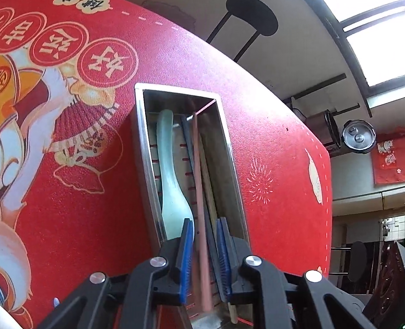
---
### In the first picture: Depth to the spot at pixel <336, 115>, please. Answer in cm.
128.5cm

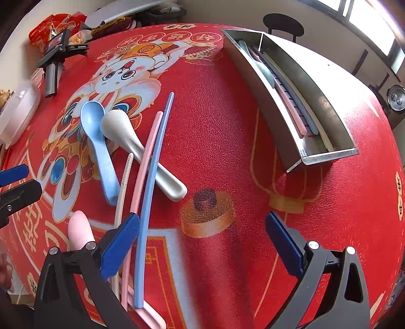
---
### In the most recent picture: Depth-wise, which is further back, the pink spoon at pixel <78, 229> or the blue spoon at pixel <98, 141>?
the blue spoon

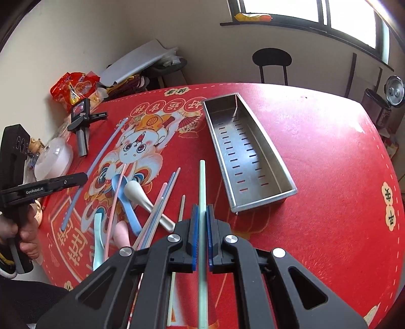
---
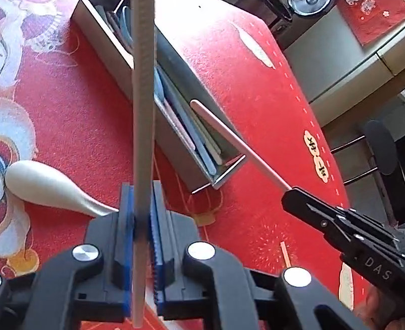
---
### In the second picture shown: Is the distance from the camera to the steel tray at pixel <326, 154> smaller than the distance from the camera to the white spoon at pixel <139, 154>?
yep

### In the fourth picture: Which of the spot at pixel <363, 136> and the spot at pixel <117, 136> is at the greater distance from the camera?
the spot at pixel <363, 136>

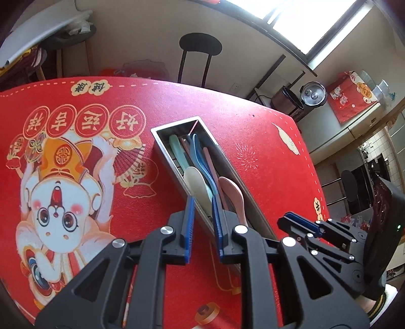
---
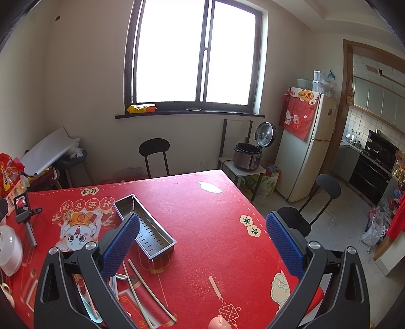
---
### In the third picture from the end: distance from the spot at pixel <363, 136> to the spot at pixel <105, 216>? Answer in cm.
142.3cm

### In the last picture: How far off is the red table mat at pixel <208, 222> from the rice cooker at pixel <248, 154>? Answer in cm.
100.6cm

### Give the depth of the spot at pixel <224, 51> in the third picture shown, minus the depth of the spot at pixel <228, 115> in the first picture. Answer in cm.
64.1cm

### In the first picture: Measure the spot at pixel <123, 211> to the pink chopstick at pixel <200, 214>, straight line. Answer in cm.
8.0cm

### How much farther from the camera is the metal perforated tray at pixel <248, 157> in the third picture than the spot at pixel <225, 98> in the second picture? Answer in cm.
10.6cm

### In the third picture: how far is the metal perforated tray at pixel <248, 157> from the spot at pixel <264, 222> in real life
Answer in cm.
12.7cm

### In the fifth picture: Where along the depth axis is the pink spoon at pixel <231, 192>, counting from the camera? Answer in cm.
24.9cm

